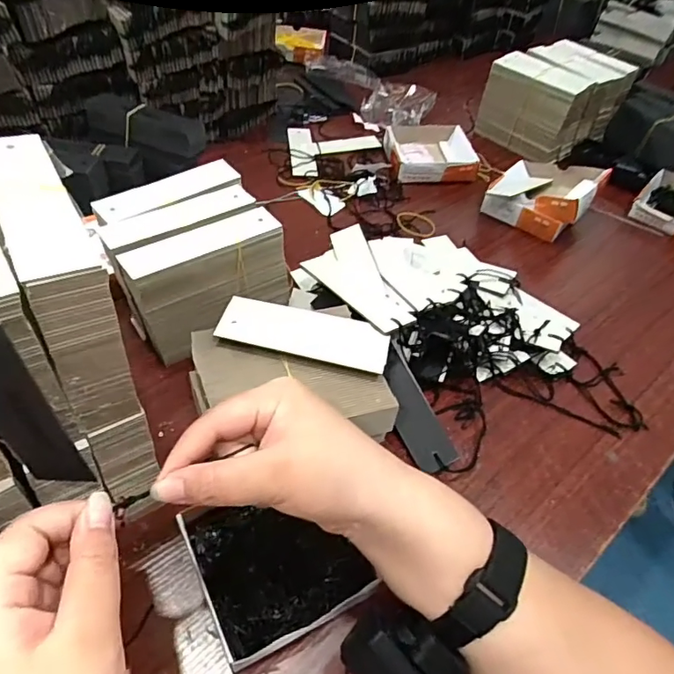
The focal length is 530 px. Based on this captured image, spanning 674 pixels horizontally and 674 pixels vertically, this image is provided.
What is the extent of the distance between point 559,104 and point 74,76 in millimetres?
613

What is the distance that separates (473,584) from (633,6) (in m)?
1.237

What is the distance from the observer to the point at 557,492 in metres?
0.411

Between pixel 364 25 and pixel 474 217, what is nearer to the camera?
pixel 474 217

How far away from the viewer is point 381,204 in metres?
0.671

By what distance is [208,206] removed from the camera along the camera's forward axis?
1.464 ft

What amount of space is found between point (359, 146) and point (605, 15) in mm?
739

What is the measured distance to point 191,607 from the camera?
0.332 m

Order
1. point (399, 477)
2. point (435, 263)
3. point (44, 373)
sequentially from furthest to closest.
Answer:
1. point (435, 263)
2. point (399, 477)
3. point (44, 373)

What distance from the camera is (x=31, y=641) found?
0.199 metres

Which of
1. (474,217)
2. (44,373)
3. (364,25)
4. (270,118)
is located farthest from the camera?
(364,25)

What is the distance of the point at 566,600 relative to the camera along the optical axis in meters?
0.280

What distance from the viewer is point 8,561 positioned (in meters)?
0.213

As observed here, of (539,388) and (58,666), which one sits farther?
(539,388)

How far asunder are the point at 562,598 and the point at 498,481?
135mm

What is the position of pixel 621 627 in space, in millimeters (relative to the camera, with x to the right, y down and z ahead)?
(156, 159, 288)

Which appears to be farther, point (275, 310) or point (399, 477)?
point (275, 310)

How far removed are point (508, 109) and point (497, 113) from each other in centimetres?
2.0

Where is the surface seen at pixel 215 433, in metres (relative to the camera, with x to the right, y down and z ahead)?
(-0.062, 0.049, 0.267)

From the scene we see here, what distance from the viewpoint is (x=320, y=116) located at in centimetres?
81.4

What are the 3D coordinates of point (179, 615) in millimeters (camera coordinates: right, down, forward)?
(-99, 174, 328)

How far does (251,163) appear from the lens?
70.7 centimetres

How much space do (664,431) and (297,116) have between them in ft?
2.128
